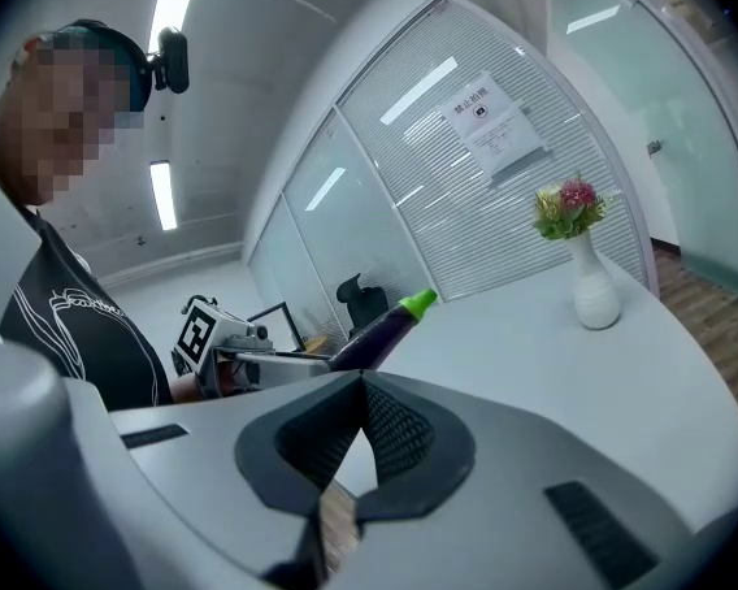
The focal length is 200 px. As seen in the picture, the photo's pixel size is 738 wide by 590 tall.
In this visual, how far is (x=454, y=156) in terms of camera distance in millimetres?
843

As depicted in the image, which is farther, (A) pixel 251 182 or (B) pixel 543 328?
(A) pixel 251 182

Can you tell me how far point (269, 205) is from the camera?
2.19 metres

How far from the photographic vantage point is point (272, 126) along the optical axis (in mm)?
1692

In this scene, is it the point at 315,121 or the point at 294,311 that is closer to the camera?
the point at 315,121

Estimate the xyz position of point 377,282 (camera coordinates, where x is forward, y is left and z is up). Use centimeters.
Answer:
(148.7, -6.4, 9.3)

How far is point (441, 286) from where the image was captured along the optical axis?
1159mm

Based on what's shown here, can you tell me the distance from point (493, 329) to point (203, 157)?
370.4 cm

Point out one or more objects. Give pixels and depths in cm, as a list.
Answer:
- eggplant (389, 328): 17.0 cm

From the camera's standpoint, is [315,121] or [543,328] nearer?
[543,328]

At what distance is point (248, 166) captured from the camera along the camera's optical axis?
2.31m

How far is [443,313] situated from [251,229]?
3144 mm

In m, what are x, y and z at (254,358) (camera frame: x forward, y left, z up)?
(0.182, 0.117, -0.066)

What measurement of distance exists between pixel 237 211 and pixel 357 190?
3.10 m

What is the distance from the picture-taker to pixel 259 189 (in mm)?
2264

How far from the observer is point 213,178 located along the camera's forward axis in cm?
234.5

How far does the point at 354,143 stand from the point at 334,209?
0.55m

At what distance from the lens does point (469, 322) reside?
2.381 ft
